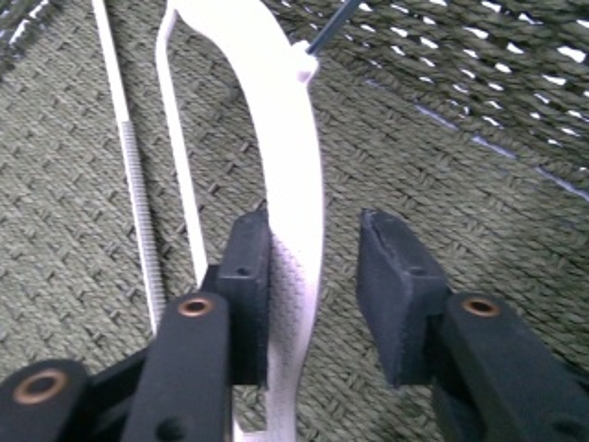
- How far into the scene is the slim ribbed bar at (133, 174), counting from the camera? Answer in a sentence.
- Seen from the camera, the slim ribbed bar at (133, 174) lies at a depth of 204 millimetres.
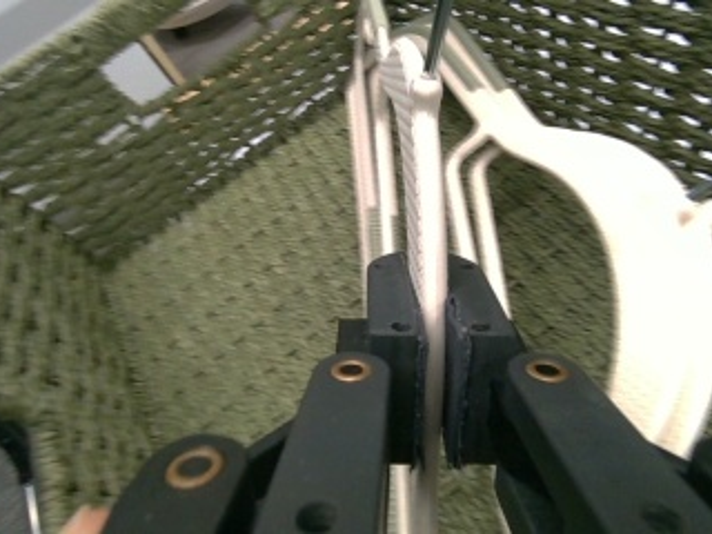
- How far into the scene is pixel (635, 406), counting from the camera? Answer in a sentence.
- Seen from the camera, pixel (635, 406) lies at a depth of 89 millimetres.
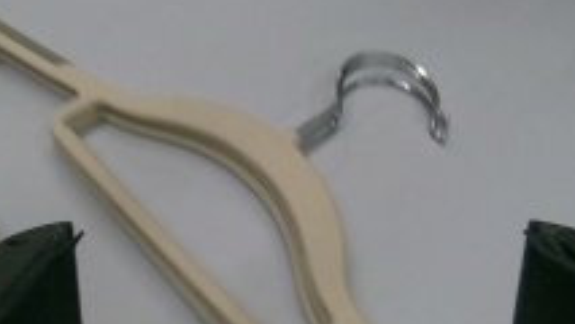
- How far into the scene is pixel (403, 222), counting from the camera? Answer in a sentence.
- Seen from the camera, pixel (403, 222) lies at a depth of 243 millimetres.
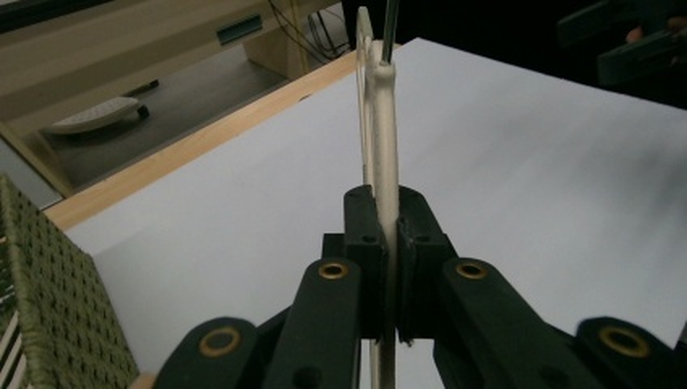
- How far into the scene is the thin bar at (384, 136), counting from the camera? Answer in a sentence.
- Seen from the camera, the thin bar at (384, 136) lies at a depth of 89 millimetres.
